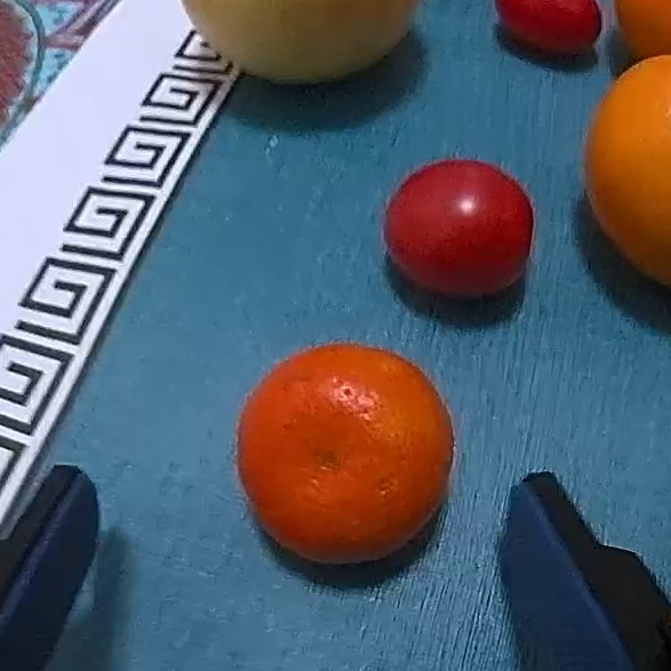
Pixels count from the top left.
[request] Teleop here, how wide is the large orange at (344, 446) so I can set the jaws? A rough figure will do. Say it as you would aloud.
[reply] thirty-eight millimetres
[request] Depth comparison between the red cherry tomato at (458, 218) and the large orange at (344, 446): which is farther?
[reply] the red cherry tomato
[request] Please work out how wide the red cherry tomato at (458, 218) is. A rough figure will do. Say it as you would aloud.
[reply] thirty-two millimetres
